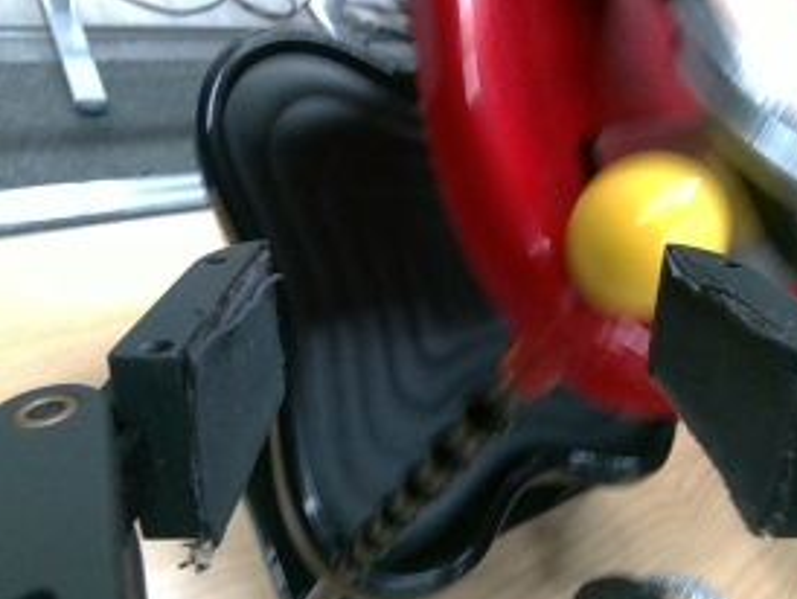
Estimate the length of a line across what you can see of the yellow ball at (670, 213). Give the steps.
Physical size ≈ 4.0 cm
Edge pixels: (575, 281), (731, 170)
Size in pixels = sqrt((731 - 575)^2 + (281 - 170)^2) = 191 px
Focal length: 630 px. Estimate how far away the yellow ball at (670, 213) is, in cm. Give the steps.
Depth = focal length * physical size / size in pixels = 630 * 4.0 / 191 = 13.2 cm
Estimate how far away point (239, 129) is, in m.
0.312
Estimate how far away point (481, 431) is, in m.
0.187
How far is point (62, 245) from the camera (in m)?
0.466
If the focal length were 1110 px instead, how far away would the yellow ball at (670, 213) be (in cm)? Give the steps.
Depth = focal length * physical size / size in pixels = 1110 * 4.0 / 191 = 23.2 cm
